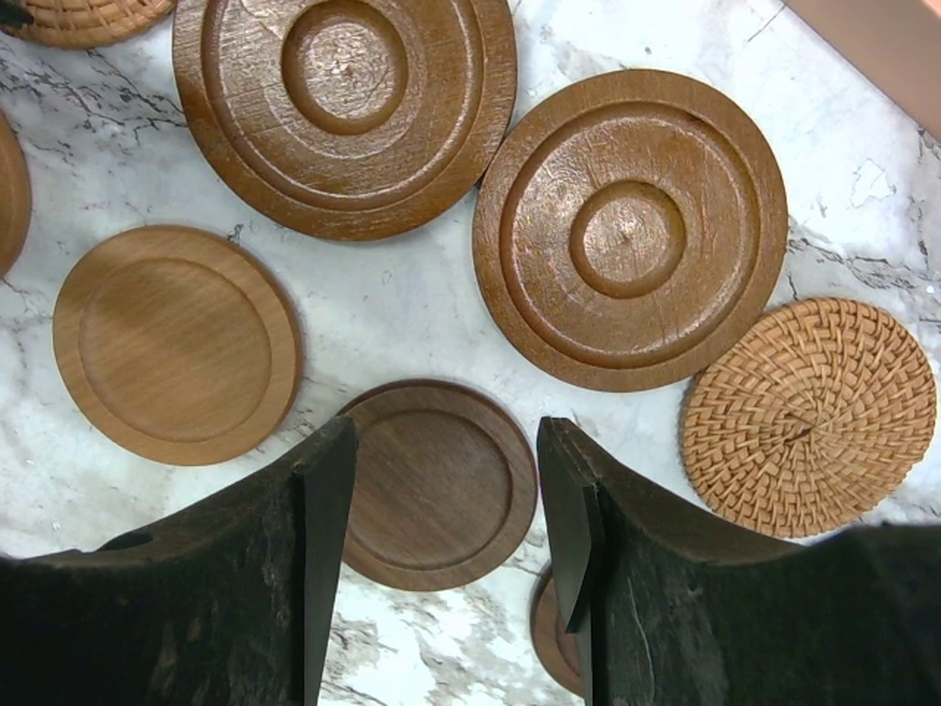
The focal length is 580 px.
* **lateral move to align with the woven coaster near 809,419:** right: 13.7 cm
* **the plain dark brown wooden coaster near 443,508 lateral displacement from the jaws:** left: 0.5 cm
* **fingertip advance needed to reach the plain dark brown wooden coaster near 443,508:** 1.8 cm
* **remaining fingertip advance to the woven coaster near 809,419:** 3.9 cm
